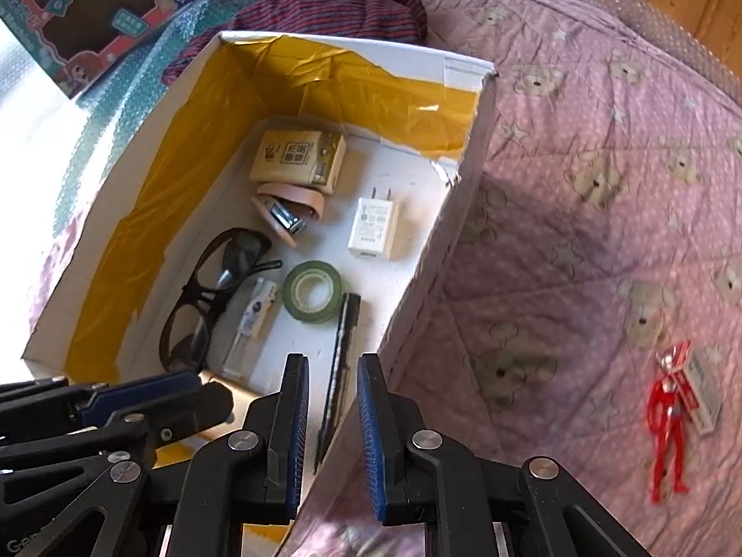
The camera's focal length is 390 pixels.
Operator: Tell which is farther away: the striped garment at (331, 1) or the bedspread at (611, 164).
1) the bedspread
2) the striped garment
Robot: 2) the striped garment
Operator: How far does the striped garment at (331, 1) sit from the bedspread at (611, 164)?
1) 109.8 centimeters
2) 32.6 centimeters
3) 201.6 centimeters
4) 59.8 centimeters
Robot: 2) 32.6 centimeters
Operator: Measure the width of the green tape roll at (315, 292) from the image.
1) 4.9 centimeters
2) 10.6 centimeters
Robot: 1) 4.9 centimeters
Operator: Quick check: how far is the white charger at (373, 230) from the green tape roll at (315, 292)?
1) 6.7 centimeters
2) 19.6 centimeters
3) 11.5 centimeters
Robot: 1) 6.7 centimeters
Operator: Along its longest axis, how long is the white charger at (373, 230)?
1) 7.4 centimeters
2) 4.6 centimeters
Robot: 2) 4.6 centimeters
Operator: Determine the physical width of the white charger at (373, 230).
1) 4.6 centimeters
2) 2.2 centimeters
3) 6.6 centimeters
4) 3.2 centimeters
Robot: 4) 3.2 centimeters
Operator: Say the depth of the black marker at (341, 352).
1) 53.2 centimeters
2) 27.3 centimeters
Robot: 2) 27.3 centimeters
